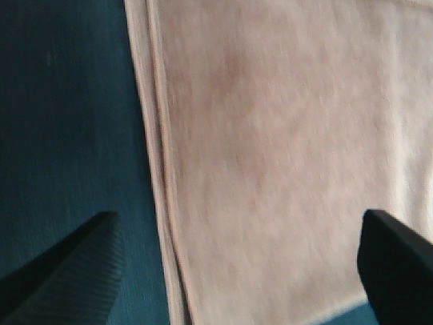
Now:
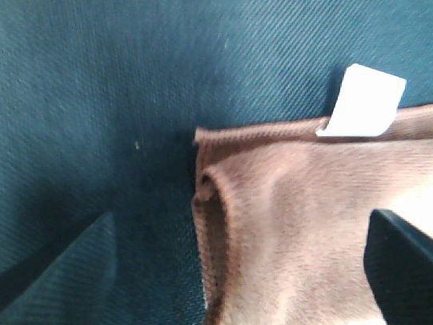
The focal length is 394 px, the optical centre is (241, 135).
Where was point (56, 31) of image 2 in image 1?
out of view
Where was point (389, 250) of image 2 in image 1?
on the gripper
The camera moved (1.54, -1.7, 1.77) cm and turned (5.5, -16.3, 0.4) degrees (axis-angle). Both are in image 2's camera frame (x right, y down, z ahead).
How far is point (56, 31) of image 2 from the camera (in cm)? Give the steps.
Match in image 1: out of view, so can't triangulate
Depth ≈ 14.3 cm
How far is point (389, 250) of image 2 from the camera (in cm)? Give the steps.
Match in image 1: it moves with the camera, so can't triangulate
Depth ≈ 10.6 cm
